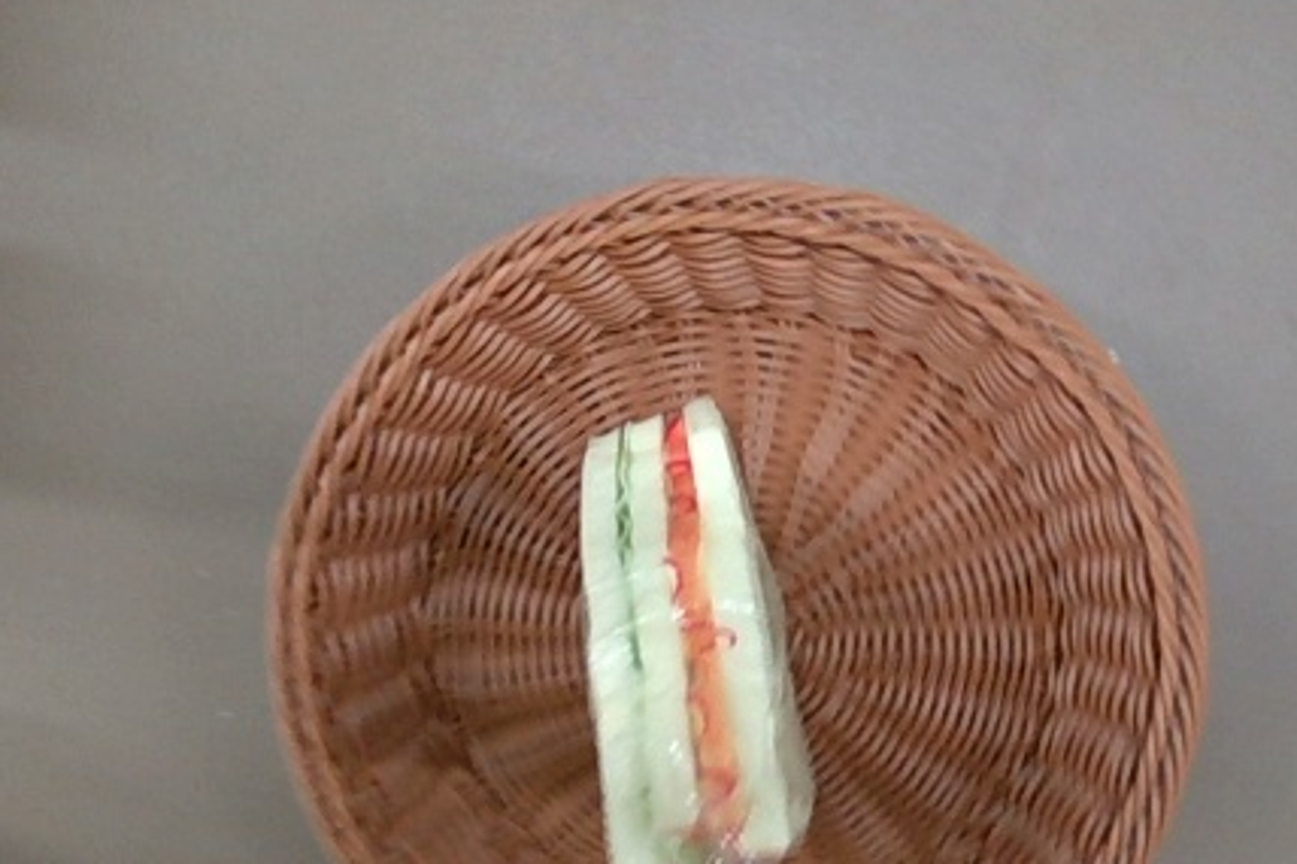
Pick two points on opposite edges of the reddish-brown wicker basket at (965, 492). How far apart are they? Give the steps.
True size ≈ 29.0 cm
Edge pixels: (274, 632), (1204, 632)
Size in the image = 1204 - 274 = 930 px
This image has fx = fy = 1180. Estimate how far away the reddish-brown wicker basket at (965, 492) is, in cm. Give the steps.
Distance = focal length × true size / size in the image = 1180 × 29.0 / 930 = 36.8 cm
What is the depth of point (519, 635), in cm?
41.0
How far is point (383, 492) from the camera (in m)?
0.378
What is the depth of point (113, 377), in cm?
41.2
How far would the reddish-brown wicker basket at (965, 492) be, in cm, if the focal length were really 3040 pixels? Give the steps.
Distance = focal length × true size / size in the image = 3040 × 29.0 / 930 = 94.8 cm
